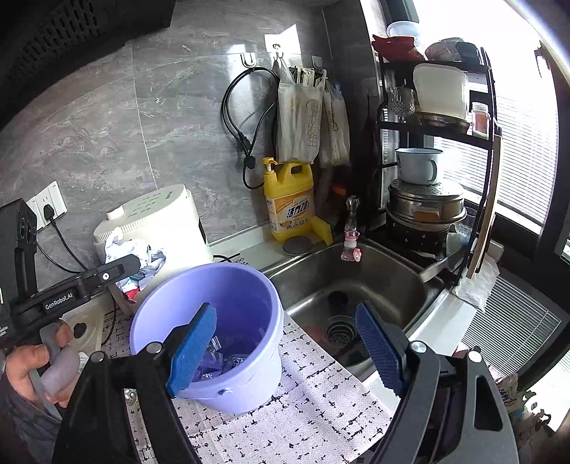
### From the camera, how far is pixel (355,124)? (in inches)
22 inches or so.

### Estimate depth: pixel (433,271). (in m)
Estimated at 0.38 metres.

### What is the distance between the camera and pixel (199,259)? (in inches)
Roughly 14 inches from the viewpoint.

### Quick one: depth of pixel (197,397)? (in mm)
It's roughly 153 millimetres from the lens.

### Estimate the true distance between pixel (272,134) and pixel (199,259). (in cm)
About 40 centimetres.

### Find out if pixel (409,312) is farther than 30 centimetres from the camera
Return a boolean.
True

